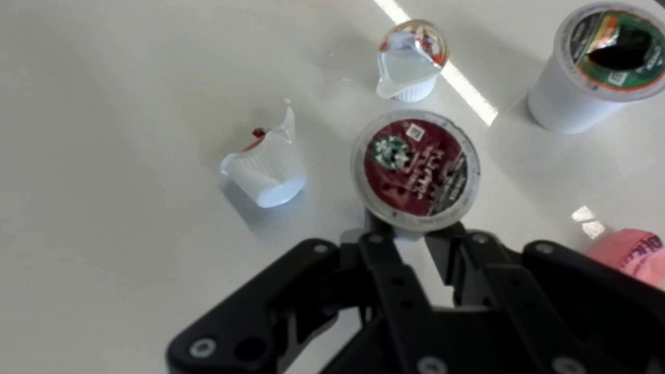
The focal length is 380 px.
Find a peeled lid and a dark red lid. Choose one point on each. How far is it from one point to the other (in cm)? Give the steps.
Peeled lid: pixel (413, 65), depth ≈ 18.0 cm
Dark red lid: pixel (415, 166), depth ≈ 14.1 cm
Difference in the image plane ≈ 5.0 cm
Depth difference = 18.0 - 14.1 = 3.9 cm
Straight-line distance = √(difference in the image plane² + depth difference²) = √(5.0² + 3.9²) = 6.3 cm
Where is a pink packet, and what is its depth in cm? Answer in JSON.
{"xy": [632, 254], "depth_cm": 16.8}
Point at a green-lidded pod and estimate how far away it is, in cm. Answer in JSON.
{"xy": [571, 98], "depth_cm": 17.0}
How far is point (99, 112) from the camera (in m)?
0.222
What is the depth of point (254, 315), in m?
0.093
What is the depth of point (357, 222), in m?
0.193
